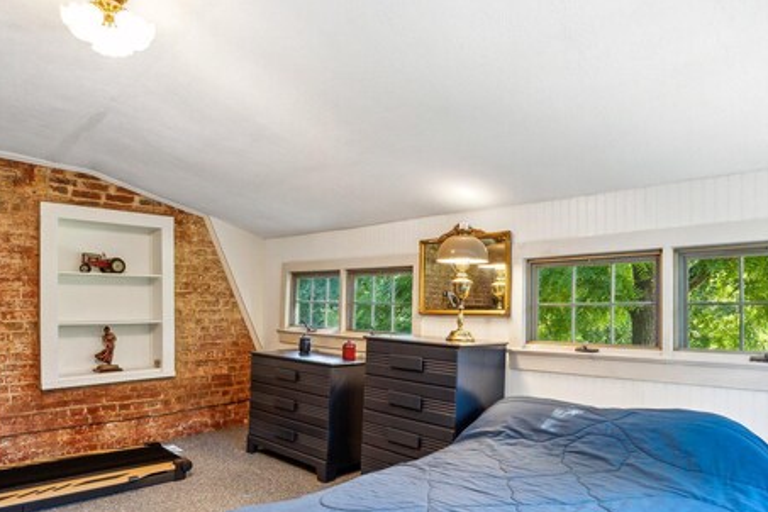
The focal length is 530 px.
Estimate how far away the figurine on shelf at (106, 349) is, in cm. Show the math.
Opposite edges: (103, 326), (111, 372)
Actual size ≈ 38.2 cm
Size in the image = sqrt((111 - 103)^2 + (372 - 326)^2) = 47 px
Distance = focal length * actual size / size in the image = 530 * 38.2 / 47 = 430.8 cm
